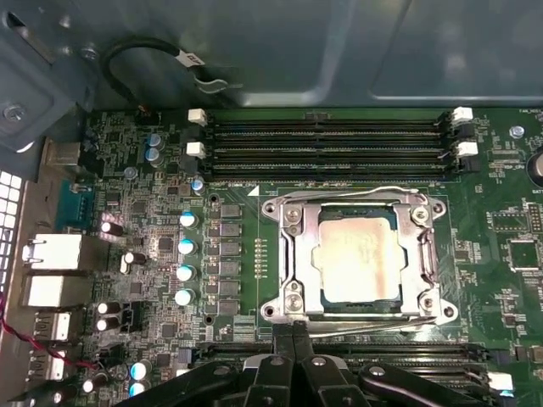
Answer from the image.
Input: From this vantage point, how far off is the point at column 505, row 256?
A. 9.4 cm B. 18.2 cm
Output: B. 18.2 cm
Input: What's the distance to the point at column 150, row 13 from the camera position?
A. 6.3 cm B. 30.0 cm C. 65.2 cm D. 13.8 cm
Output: D. 13.8 cm
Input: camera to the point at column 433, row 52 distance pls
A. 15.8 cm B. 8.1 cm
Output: A. 15.8 cm
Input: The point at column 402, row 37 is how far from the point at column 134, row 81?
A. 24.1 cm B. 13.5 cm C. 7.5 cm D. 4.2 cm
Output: B. 13.5 cm
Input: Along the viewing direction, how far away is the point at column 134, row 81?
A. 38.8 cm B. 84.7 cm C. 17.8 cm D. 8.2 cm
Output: C. 17.8 cm
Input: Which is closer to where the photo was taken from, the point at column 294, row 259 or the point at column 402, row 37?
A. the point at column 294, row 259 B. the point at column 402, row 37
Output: B. the point at column 402, row 37
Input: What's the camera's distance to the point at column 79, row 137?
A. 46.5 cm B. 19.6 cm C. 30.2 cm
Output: B. 19.6 cm
